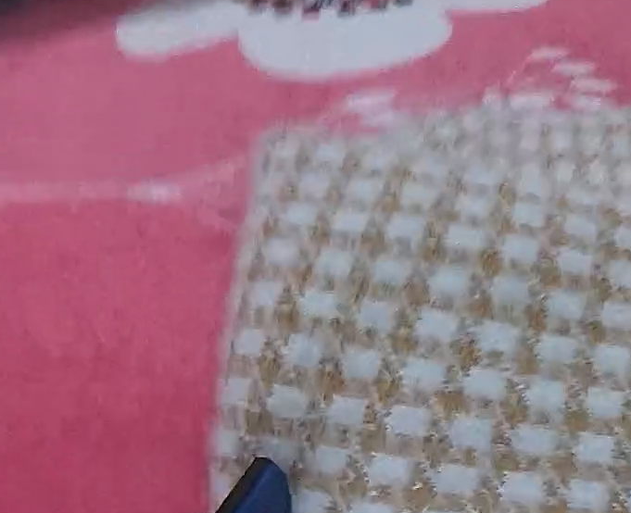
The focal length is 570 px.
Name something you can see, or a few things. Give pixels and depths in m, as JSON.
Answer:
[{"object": "pink floral blanket", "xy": [0, 281], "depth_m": 0.208}]

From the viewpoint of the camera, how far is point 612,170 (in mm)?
168

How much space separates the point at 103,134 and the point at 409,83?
0.146 metres

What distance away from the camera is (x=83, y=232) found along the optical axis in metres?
0.217

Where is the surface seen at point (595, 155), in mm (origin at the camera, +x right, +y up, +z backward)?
(91, 36, -173)

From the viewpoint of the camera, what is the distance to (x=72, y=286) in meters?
0.200

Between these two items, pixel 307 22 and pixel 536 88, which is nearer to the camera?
pixel 536 88

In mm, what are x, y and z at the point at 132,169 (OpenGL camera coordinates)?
(-80, 38, -238)

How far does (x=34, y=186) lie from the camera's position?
0.796ft

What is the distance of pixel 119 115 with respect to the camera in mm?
268

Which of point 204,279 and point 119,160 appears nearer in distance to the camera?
point 204,279

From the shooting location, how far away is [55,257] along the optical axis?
0.211 m

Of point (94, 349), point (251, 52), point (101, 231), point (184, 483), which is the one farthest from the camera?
point (251, 52)

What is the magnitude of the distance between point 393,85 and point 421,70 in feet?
0.061

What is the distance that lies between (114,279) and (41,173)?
3.53 inches

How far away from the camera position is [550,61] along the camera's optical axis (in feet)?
0.861

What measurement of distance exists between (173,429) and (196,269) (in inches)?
2.28

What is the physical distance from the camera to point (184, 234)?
0.684 ft
